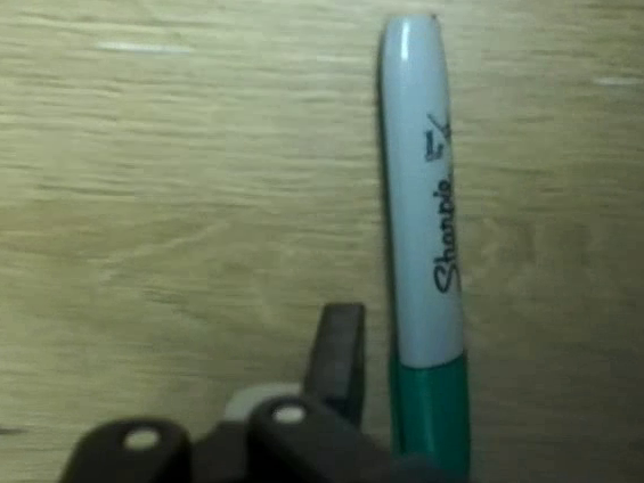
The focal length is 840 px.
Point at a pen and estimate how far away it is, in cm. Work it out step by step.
Position in the image: (431, 369)
Edges: (391, 247), (456, 243)
Size in pixels = √((456 − 391)² + (247 − 243)²) = 65 px
Actual size ≈ 1.6 cm
Depth = focal length × actual size / size in pixels = 840 × 1.6 / 65 = 20.7 cm
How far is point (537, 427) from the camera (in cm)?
24.4
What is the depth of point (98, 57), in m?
0.204
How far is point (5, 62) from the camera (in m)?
0.203
